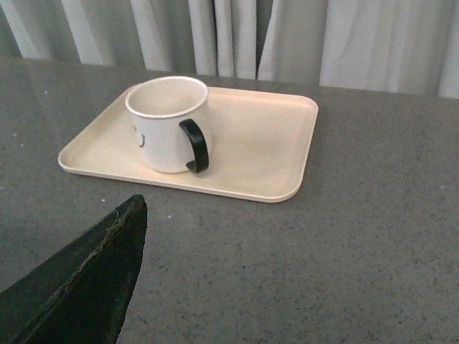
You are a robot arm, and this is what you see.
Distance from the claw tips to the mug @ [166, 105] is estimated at 0.432 metres.
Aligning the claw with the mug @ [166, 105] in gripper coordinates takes 0.152 metres left and 0.167 metres down.
